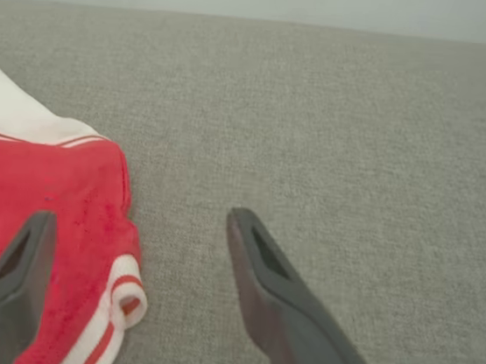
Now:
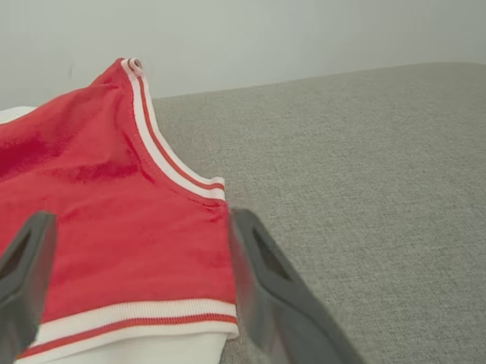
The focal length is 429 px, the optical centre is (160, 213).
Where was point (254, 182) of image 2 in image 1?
[434, 265]
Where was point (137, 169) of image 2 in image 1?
moved
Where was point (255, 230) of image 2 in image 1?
on the gripper
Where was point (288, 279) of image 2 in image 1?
on the gripper
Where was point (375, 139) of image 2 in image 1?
out of view
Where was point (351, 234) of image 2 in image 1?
out of view
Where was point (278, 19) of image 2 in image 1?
out of view
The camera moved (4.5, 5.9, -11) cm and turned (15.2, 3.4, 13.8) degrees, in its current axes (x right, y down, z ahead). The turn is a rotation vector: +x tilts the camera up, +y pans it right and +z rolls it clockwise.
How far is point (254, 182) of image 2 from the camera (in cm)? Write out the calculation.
In image 1: (434, 265)
Lens distortion: small
Without the rotation = (434, 265) rotated by (-15.2, -3.4, -13.8) degrees = (430, 315)
Shift in x = 430 - 254 = 176 px
Pixels from centre = 430 - 160 = 270 px
Depth = (focal length × move right - pixels from centre × move ahead) / shift = (429 × 4.5 - 270 × (-11)) / 176 = (1930.5 - (-2970)) / 176 = 4900.5 / 176 = 27.8 cm
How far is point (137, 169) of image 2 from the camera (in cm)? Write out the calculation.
In image 1: it moved, so can't triangulate
Estimated depth ≈ 28.7 cm
